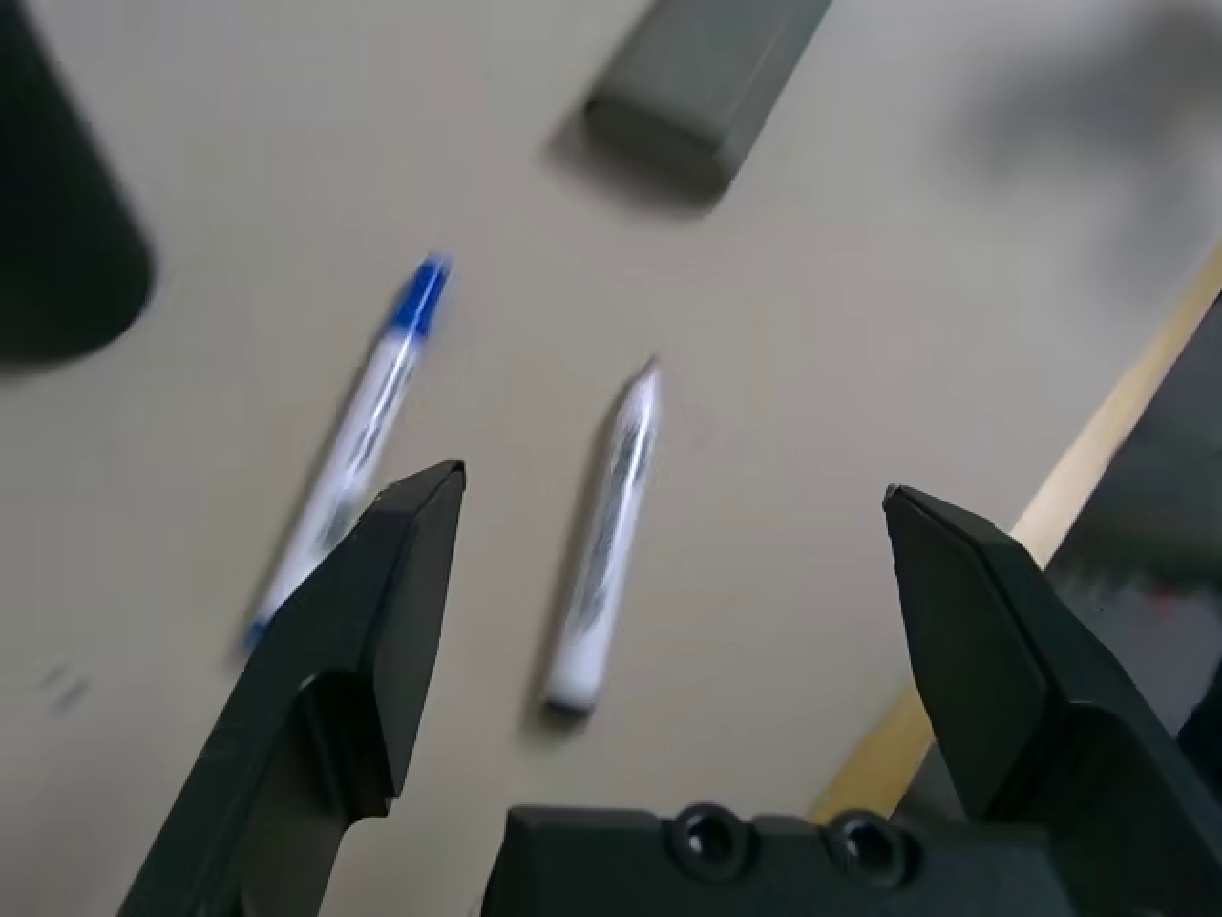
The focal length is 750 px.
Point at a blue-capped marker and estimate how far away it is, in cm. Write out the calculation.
Location: (337, 495)
Opposite edges: (331, 446), (374, 466)
Size in the image = sqrt((374 - 331)^2 + (466 - 446)^2) = 47 px
Real size: about 1.4 cm
Depth = focal length * real size / size in the image = 750 * 1.4 / 47 = 22.3 cm
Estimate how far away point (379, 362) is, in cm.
23.4
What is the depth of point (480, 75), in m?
0.294
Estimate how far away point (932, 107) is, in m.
0.333
